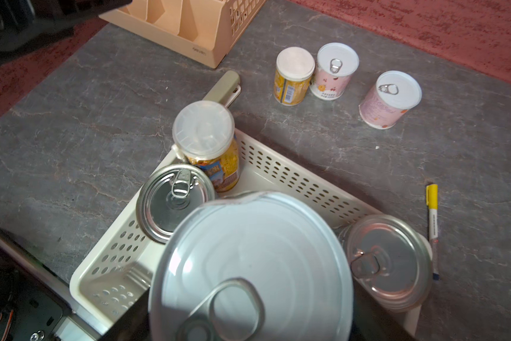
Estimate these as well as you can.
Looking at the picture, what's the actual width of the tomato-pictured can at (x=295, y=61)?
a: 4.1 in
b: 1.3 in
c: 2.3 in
c

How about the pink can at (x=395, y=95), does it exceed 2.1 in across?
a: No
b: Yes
b

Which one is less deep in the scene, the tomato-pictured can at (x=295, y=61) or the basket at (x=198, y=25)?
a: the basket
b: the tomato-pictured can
b

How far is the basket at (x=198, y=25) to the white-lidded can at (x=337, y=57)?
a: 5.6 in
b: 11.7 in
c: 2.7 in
b

